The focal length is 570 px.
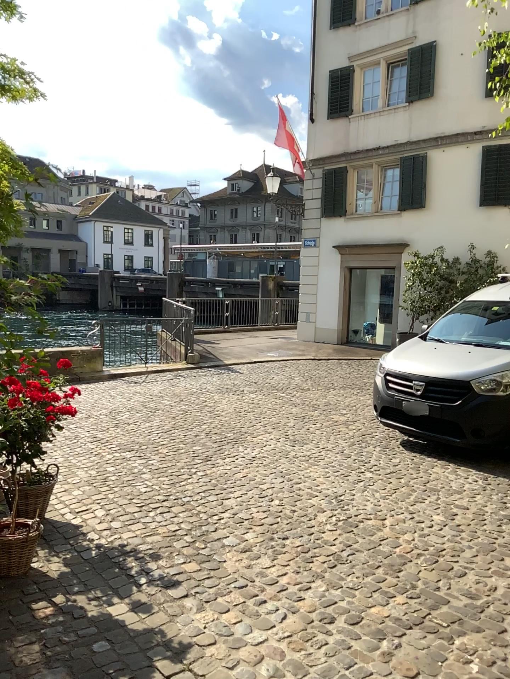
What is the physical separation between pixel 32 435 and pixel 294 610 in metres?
1.70

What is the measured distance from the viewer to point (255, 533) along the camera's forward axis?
3.60 meters

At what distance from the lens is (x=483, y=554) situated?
3355 mm

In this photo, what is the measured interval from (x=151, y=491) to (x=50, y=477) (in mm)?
1126

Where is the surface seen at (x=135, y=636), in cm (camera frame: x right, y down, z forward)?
(-54, 135, 254)

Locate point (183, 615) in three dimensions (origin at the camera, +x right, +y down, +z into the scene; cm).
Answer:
(-35, 133, 270)

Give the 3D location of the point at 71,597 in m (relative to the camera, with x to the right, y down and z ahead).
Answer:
(-0.94, 1.32, 2.87)

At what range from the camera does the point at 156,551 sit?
11.0 ft

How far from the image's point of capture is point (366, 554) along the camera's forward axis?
3.33m

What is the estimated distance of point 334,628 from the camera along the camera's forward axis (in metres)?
2.57

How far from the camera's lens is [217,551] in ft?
11.0

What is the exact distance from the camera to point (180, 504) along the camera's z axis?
4.08 meters

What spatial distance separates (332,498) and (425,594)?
137 centimetres

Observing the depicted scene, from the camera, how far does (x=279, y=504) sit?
4.11m

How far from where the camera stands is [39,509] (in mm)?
3295
